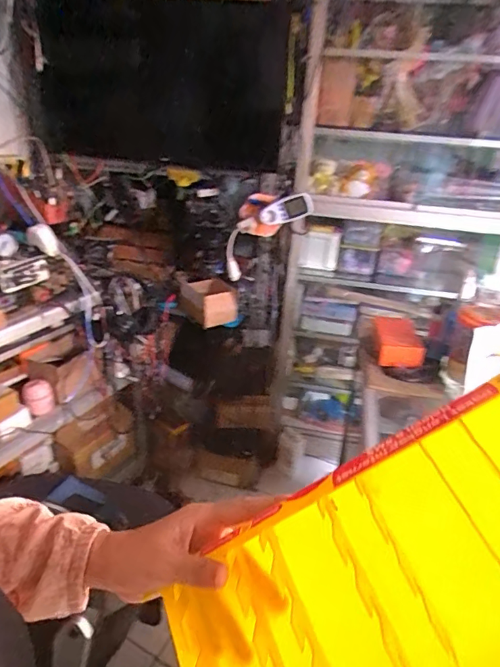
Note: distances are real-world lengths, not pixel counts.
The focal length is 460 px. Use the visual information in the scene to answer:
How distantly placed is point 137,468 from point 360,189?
1418mm

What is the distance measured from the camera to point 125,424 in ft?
5.64

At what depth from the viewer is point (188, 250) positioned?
171.2cm

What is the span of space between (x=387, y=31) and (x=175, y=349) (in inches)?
53.80

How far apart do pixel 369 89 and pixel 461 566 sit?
1.96 m

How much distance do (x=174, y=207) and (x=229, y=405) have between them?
0.77 meters

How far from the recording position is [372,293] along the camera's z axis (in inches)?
71.37

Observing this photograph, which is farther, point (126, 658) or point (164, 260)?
point (164, 260)

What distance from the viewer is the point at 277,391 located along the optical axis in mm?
2024

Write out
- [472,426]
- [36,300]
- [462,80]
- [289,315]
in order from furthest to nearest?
[289,315]
[462,80]
[36,300]
[472,426]

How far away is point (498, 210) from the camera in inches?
64.00

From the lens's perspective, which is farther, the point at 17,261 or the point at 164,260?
the point at 164,260

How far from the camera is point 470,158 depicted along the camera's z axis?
1.87m

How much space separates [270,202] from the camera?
148.8cm

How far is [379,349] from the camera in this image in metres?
1.09

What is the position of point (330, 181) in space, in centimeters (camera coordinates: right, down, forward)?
(29.5, -55.7, 169.4)

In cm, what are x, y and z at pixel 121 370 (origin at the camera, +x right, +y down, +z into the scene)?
(-45.2, 13.1, 162.8)

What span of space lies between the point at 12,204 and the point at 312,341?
1.26 metres

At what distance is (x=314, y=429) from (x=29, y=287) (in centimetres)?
139.1

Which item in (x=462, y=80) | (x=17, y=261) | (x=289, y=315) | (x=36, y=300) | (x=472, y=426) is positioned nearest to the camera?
(x=472, y=426)

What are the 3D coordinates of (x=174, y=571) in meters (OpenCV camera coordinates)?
(-0.054, 0.172, 0.335)

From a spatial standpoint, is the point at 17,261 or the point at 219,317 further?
the point at 219,317

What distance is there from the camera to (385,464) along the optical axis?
323 millimetres
